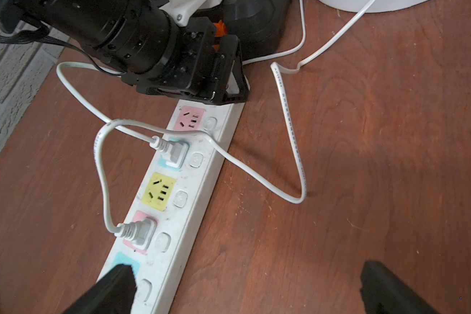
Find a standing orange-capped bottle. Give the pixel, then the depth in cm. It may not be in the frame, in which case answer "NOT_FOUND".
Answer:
NOT_FOUND
